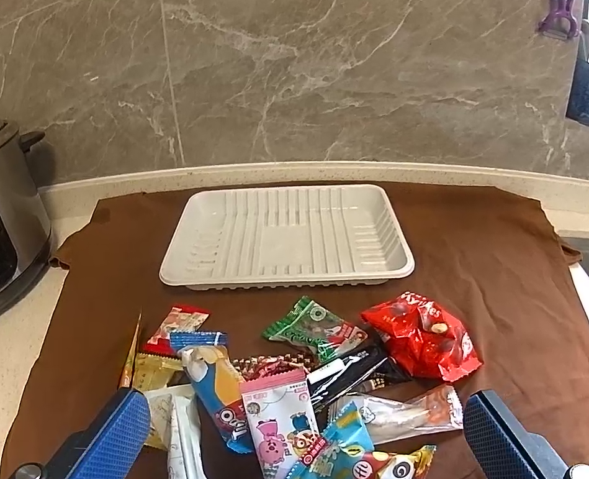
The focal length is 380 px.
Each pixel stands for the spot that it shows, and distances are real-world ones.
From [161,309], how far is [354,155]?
347 millimetres

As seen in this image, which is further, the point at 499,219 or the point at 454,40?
the point at 499,219

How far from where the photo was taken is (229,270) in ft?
1.502

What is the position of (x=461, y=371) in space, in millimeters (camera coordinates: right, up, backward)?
(150, -115, -309)

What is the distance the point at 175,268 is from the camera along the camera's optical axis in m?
0.435

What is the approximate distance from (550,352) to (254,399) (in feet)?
1.015

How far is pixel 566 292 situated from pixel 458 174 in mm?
249

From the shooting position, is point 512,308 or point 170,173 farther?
point 170,173

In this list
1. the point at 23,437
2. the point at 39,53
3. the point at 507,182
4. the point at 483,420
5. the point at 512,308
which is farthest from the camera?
the point at 507,182

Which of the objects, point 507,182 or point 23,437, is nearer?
point 23,437

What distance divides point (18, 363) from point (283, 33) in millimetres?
517

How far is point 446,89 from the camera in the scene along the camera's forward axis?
0.501 metres

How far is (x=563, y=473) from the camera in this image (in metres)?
0.058

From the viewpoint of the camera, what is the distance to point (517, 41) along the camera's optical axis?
1.463 feet

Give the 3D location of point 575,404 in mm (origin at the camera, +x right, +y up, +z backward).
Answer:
(274, -151, -277)

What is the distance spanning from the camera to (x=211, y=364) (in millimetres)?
312

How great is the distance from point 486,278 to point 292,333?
0.820 ft

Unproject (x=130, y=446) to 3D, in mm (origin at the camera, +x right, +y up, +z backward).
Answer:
(-49, -58, -93)

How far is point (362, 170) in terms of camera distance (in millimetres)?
563

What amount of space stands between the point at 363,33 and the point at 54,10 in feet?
1.431

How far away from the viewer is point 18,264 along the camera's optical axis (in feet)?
1.326

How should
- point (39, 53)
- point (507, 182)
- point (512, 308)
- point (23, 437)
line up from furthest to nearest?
1. point (507, 182)
2. point (39, 53)
3. point (512, 308)
4. point (23, 437)

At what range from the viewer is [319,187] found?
555mm
